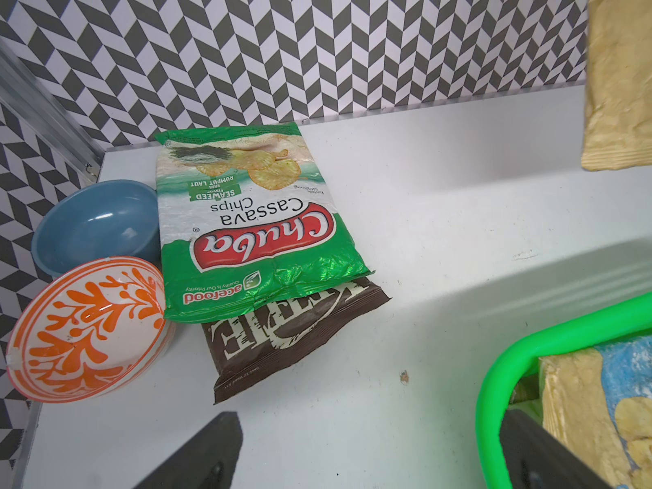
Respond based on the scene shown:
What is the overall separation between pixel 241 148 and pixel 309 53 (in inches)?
6.31

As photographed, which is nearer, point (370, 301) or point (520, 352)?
point (520, 352)

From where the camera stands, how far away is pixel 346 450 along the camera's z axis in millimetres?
233

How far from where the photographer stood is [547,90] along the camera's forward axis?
1.597ft

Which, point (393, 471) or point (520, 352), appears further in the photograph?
point (393, 471)

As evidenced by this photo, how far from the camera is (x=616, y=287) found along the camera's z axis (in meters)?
0.277

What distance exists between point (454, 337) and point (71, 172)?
0.529m

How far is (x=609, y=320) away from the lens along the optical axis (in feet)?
0.584

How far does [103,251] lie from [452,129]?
0.510 metres

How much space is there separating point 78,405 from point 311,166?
345mm

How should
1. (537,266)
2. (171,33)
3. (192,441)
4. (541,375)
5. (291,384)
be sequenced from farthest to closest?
(171,33), (537,266), (291,384), (541,375), (192,441)

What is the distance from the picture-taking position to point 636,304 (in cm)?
18.2

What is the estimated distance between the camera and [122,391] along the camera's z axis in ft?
0.938

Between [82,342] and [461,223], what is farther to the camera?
[461,223]

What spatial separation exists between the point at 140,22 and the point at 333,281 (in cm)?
37.6

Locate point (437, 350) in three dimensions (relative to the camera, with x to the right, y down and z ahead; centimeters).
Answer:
(11.5, 10.2, 26.6)

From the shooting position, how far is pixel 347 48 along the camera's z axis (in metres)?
0.410

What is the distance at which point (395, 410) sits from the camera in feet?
0.800

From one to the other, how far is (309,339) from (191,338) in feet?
0.442

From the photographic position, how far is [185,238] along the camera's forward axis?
30.3 cm

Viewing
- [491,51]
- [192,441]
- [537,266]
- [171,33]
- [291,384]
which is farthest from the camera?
[491,51]

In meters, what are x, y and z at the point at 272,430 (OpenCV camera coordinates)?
(-0.048, 0.160, 0.249)

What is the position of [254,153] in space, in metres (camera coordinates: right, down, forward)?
(-0.097, -0.118, 0.406)
